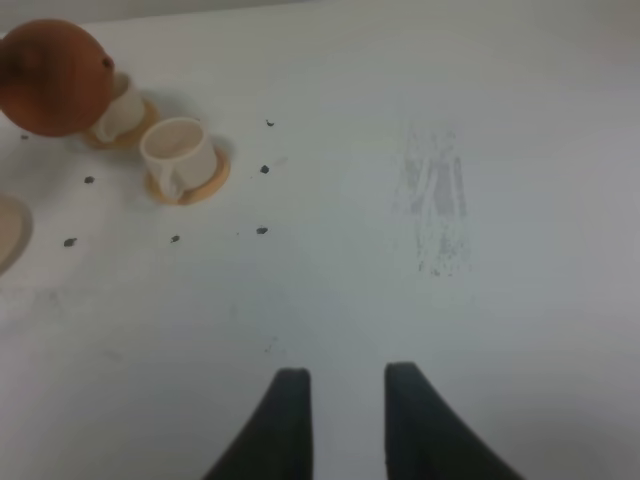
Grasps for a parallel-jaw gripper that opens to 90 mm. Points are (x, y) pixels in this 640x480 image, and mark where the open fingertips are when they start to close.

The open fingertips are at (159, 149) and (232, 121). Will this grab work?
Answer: No

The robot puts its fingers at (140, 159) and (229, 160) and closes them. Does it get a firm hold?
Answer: Yes

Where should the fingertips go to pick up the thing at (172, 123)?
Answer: [[138, 180], [227, 150]]

